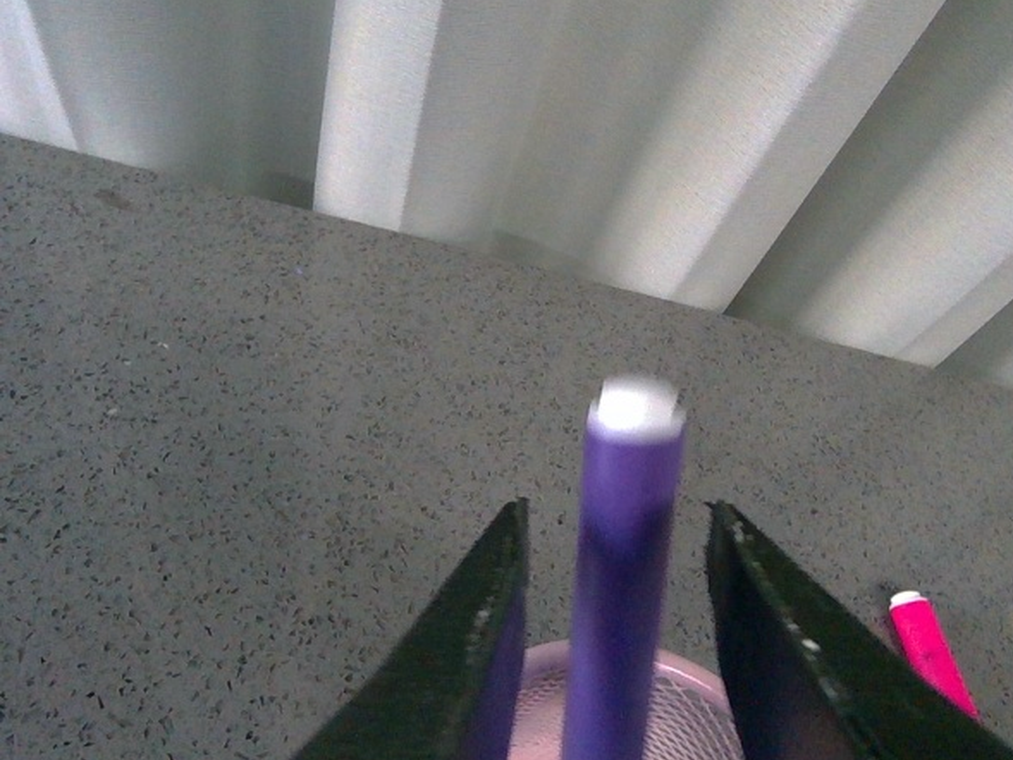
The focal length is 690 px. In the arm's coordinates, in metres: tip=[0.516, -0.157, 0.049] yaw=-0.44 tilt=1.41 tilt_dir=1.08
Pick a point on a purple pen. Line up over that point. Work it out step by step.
Purple pen: pixel (625, 642)
Where the gripper would land: (610, 529)
Error right in the image ≈ 0.003 m
Error up in the image ≈ -0.015 m
Image right, in the arm's axes = (cos(yaw), sin(yaw)) = (cos(-0.44), sin(-0.44)) = (0.905, -0.426)
Image up, in the arm's axes = (-sin(yaw), cos(yaw)) = (0.426, 0.905)
Move = error right × image right + error up × image up = 0.003 × (0.905, -0.426) + (-0.015) × (0.426, 0.905) = (-0.004, -0.015) m
Goal = tip + move = (0.516, -0.157) + (-0.004, -0.015) = (0.512, -0.172) m
Distance to move = √((-0.004)² + (-0.015)²) = 0.016 m
Lined up to begin with (within 0.02 m)? 0.016 < 0.02, so yes
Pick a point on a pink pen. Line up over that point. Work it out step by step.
Pink pen: pixel (922, 640)
Where the gripper would land: (610, 529)
Error right in the image ≈ 0.186 m
Error up in the image ≈ 0.077 m (as if seen from straight overhead; perspective puts the point's pixel below the landing spot)
Image right, in the arm's axes = (cos(yaw), sin(yaw)) = (cos(-0.44), sin(-0.44)) = (0.905, -0.426)
Image up, in the arm's axes = (-sin(yaw), cos(yaw)) = (0.426, 0.905)
Move = error right × image right + error up × image up = 0.186 × (0.905, -0.426) + 0.077 × (0.426, 0.905) = (0.201, -0.010) m
Goal = tip + move = (0.516, -0.157) + (0.201, -0.010) = (0.717, -0.167) m
Distance to move = √(0.201² + (-0.010)²) = 0.201 m
Lined up to begin with (within 0.02 m)? 0.201 ≥ 0.02, so no
